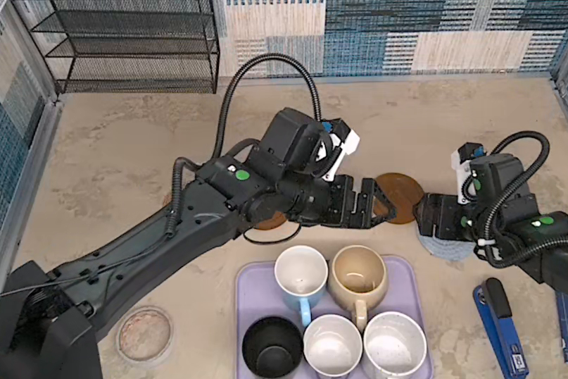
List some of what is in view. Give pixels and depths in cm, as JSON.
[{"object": "beige ceramic mug", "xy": [357, 278], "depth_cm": 91.4}, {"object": "white mug blue handle", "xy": [300, 272], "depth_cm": 91.1}, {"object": "lavender plastic tray", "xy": [259, 293], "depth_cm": 90.3}, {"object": "blue black stapler", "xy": [497, 317], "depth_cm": 83.7}, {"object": "black mug", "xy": [272, 344], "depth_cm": 84.1}, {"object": "black wire shelf rack", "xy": [131, 15], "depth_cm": 113.2}]
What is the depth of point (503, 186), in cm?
66.9
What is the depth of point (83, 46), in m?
1.15
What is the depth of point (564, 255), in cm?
57.7
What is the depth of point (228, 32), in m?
1.17
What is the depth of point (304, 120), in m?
0.63
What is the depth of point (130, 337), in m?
0.87
